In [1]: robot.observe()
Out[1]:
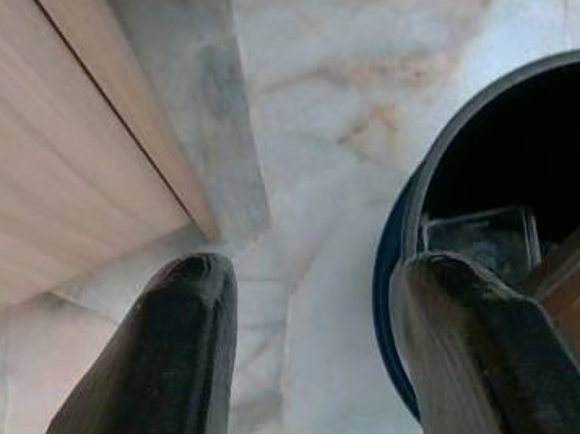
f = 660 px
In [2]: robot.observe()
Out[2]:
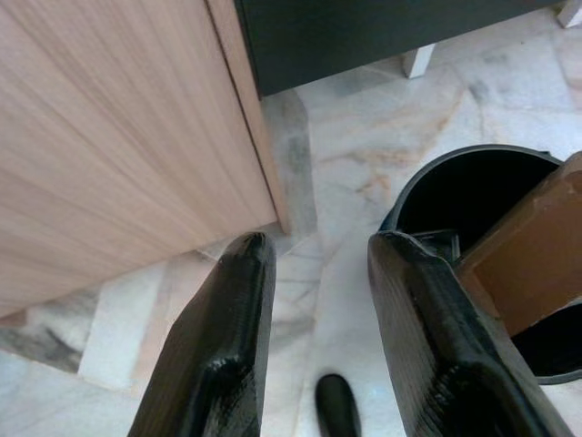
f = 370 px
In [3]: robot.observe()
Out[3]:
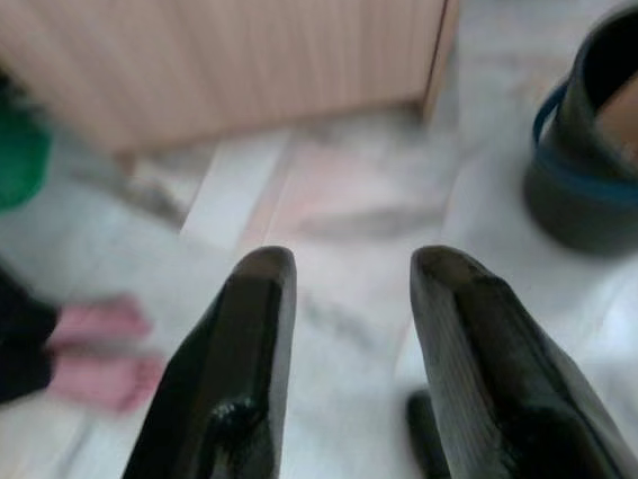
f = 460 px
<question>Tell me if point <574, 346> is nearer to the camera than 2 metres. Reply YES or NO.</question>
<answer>YES</answer>
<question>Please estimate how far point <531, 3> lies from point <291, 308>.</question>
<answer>roughly 1.025 metres</answer>
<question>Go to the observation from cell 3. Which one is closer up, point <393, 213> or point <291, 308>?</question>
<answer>point <291, 308></answer>
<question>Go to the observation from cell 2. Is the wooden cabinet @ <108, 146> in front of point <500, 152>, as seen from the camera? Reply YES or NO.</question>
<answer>YES</answer>
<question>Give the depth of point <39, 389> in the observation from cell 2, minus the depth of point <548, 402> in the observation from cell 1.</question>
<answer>0.617 metres</answer>
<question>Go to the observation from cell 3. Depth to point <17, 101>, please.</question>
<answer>roughly 0.874 metres</answer>
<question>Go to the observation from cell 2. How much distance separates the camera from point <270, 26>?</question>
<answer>roughly 0.457 metres</answer>
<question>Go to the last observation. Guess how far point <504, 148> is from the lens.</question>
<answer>roughly 0.820 metres</answer>
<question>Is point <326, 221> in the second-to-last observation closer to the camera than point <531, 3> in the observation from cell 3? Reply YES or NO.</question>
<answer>YES</answer>
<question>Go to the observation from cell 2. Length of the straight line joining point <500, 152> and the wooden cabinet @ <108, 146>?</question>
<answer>roughly 0.450 metres</answer>
